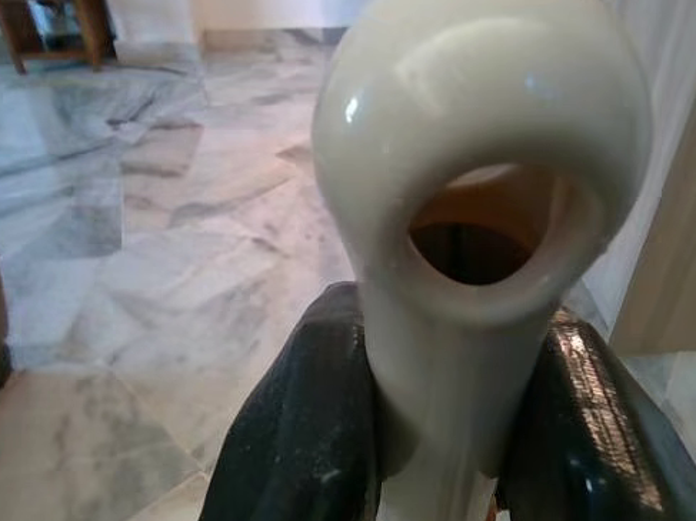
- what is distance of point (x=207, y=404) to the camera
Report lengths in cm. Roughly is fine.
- It's roughly 104 cm from the lens.
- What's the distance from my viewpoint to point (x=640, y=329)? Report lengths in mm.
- Depth: 1041 mm.
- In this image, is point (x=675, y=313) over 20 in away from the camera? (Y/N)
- Y.
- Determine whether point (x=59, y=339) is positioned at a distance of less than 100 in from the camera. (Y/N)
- Y.
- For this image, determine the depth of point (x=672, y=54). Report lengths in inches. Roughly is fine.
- I'd estimate 33 in.
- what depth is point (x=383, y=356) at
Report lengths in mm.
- It's 65 mm away.
